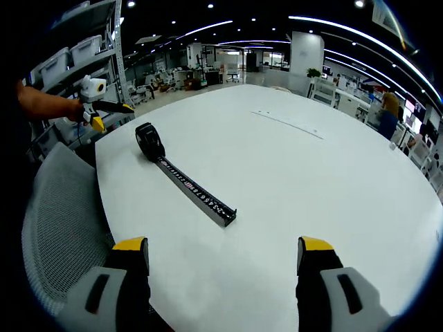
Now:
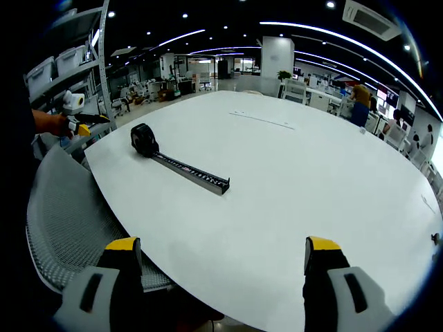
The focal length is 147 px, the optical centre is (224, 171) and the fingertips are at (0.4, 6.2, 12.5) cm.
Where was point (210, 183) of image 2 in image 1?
[213, 211]
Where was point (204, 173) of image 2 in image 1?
[208, 196]
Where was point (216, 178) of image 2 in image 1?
[221, 204]
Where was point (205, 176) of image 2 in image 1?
[209, 200]
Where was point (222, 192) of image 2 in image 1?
[225, 225]
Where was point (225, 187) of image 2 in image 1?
[229, 219]
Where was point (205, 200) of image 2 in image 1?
[205, 231]
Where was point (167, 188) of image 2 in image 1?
[167, 204]
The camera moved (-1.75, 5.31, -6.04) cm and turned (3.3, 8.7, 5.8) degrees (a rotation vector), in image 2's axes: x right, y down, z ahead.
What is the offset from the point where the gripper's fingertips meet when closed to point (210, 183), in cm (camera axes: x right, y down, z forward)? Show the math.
In image 1: (213, 211)
Lens distortion: small
With the camera's turn undone = (213, 211) rotated by (-3.3, -8.7, -5.8) degrees = (194, 223)
Disparity in y = 223 - 183 = 40 px
Pixels from centre = 223 - 171 = 52 px
Depth = (focal length * move down - pixels from centre * move ahead) / disparity = (147 * 5.31 - 52 * (-6.04)) / 40 = (780.57 - (-314.08)) / 40 = 1094.65 / 40 = 27.4 cm
Right of the camera = (x - centre x) * depth / focal length = (210 - 224) * 27.4 / 147 = -2.6 cm
Down from the camera = (y - centre y) * depth / focal length = (183 - 171) * 27.4 / 147 = 2.2 cm
From the fingertips = (right, down, depth) - fingertips = (-2.6, 2.2, 27.4) - (0.4, 6.2, 12.5) = (-3.0, -4.0, 14.9) cm
If I closed now, would that point be between the fingertips? no
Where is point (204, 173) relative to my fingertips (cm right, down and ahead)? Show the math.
In image 1: (208, 196)
Lens distortion: small
With the camera's turn undone = (208, 196) rotated by (-3.3, -8.7, -5.8) degrees = (188, 208)
Disparity in y = 208 - 173 = 35 px
Pixels from centre = 208 - 171 = 37 px
Depth = (focal length * move down - pixels from centre * move ahead) / disparity = (147 * 5.31 - 37 * (-6.04)) / 35 = (780.57 - (-223.48)) / 35 = 1004.05 / 35 = 28.7 cm
Right of the camera = (x - centre x) * depth / focal length = (204 - 224) * 28.7 / 147 = -3.9 cm
Down from the camera = (y - centre y) * depth / focal length = (173 - 171) * 28.7 / 147 = 0.4 cm
From the fingertips = (right, down, depth) - fingertips = (-3.9, 0.4, 28.7) - (0.4, 6.2, 12.5) = (-4.3, -5.8, 16.2) cm
If I closed now, would that point be between the fingertips? no
